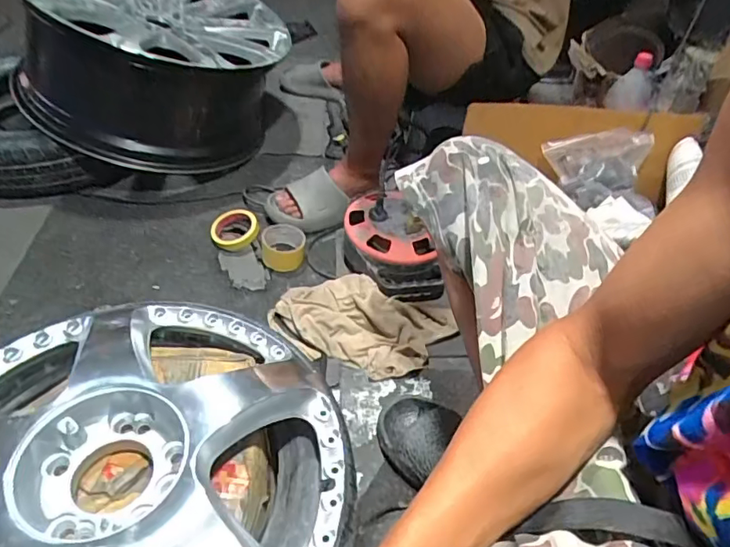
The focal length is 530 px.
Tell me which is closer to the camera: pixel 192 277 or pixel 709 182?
pixel 709 182

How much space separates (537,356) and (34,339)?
0.56 metres

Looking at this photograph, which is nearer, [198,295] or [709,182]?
[709,182]

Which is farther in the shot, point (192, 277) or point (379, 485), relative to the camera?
point (192, 277)

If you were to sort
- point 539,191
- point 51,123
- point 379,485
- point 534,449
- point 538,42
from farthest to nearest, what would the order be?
point 51,123 > point 538,42 > point 379,485 > point 539,191 > point 534,449

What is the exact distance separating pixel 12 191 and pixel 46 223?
0.435 ft

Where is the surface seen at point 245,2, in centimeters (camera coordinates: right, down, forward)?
(-28.2, -63.8, 123.6)

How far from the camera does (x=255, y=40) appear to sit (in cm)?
114.3

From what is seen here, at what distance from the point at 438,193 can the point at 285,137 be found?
0.81m

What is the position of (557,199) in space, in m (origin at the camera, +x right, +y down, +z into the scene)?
(0.189, -0.073, 0.517)

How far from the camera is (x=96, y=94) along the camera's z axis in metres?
1.09

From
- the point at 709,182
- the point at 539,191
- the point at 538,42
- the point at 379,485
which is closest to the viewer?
the point at 709,182

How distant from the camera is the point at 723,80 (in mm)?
965

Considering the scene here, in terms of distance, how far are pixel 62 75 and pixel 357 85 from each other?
2.140 feet

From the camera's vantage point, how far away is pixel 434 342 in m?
0.89

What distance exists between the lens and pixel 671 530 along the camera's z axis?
0.993ft

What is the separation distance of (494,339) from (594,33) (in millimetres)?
1154

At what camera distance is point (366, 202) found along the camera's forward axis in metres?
1.00

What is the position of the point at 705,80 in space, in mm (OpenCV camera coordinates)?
(621, -352, 959)

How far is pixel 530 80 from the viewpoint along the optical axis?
1059 millimetres

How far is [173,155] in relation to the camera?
112.7cm

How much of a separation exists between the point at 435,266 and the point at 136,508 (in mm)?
613

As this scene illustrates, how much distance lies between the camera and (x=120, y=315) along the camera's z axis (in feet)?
2.18
